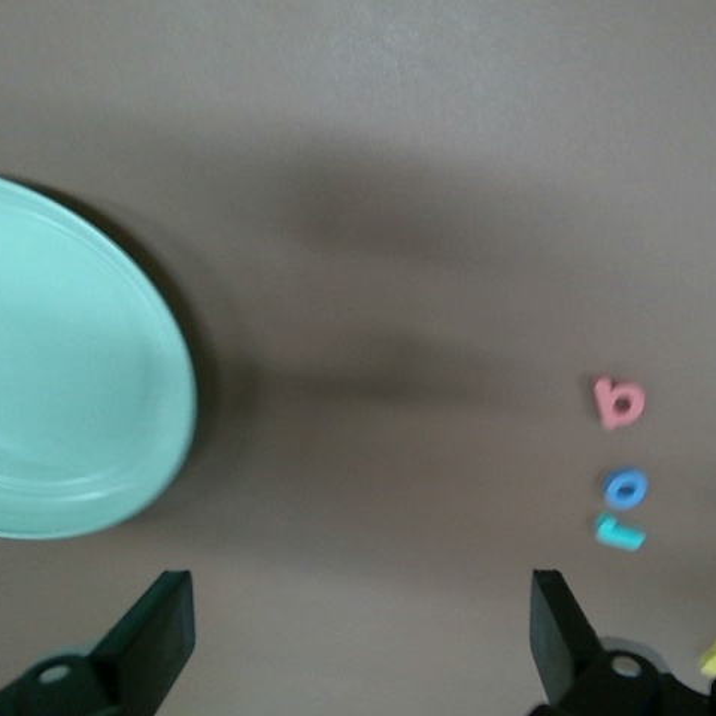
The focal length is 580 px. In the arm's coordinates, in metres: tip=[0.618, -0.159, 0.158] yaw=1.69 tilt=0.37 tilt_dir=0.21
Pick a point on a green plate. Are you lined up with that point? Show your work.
Green plate: at (58, 387)
Where the gripper would land: (368, 342)
Error right in the picture ~ -0.170 m
Error up in the picture ~ -0.018 m
Picture right, in the arm's axes = (cos(yaw), sin(yaw)) = (cos(1.69), sin(1.69)) = (-0.119, 0.993)
Picture up, in the arm's axes = (-sin(yaw), cos(yaw)) = (-0.993, -0.119)
Move = error right * picture right + error up * picture up = -0.170 * (-0.119, 0.993) + (-0.018) * (-0.993, -0.119) = (0.038, -0.167) m
Target = tip + move = (0.618, -0.159) + (0.038, -0.167) = (0.656, -0.326) m
Distance to move = sqrt(0.038**2 + (-0.167)**2) = 0.171 m
Lined up (within 0.02 m)? 0.171 >= 0.02, so no
